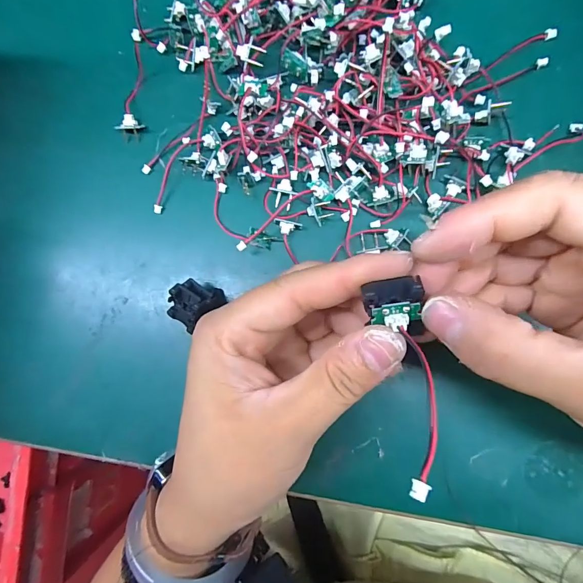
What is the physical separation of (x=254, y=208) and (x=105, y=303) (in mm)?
109

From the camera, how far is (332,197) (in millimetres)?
200

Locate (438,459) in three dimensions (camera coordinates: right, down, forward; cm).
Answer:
(7.7, 8.8, 19.0)

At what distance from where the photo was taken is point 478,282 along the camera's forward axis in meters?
0.138

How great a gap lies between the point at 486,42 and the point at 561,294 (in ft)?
0.510

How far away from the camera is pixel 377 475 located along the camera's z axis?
19.3cm

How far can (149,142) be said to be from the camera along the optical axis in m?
0.227

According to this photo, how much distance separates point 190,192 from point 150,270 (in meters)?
0.053

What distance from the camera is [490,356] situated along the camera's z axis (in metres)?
0.109

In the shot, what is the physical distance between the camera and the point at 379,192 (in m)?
0.196

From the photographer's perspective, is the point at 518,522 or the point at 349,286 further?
the point at 518,522

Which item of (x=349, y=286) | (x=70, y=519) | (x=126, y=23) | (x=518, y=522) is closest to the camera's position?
(x=349, y=286)

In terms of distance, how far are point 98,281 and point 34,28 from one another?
0.219 meters

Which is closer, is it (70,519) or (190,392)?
(190,392)

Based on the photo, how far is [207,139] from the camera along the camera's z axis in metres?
0.212

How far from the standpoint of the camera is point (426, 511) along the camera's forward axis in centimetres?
18.8

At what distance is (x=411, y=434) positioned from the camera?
0.192 metres

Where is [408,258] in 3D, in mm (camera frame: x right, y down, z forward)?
(39, -11, 122)

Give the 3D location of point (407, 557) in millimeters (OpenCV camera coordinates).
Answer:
(81, 187, 252)

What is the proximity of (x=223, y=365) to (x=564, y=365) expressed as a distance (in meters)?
0.107

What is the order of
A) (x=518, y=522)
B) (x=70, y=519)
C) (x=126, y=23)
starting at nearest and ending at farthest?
(x=518, y=522), (x=126, y=23), (x=70, y=519)

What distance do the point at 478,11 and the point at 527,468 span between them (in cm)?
24.4

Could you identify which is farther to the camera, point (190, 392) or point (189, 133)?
point (189, 133)
